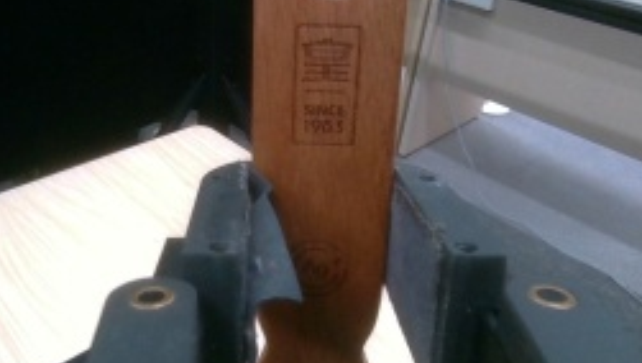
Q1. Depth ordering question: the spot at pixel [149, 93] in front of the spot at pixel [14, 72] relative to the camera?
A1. No

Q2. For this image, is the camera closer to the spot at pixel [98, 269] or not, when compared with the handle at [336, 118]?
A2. No

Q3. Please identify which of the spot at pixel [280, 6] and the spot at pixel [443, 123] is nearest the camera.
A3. The spot at pixel [280, 6]

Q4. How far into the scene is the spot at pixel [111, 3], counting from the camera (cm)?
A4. Around 102.4 cm

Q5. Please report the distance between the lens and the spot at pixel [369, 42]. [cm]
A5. Around 8.7 cm

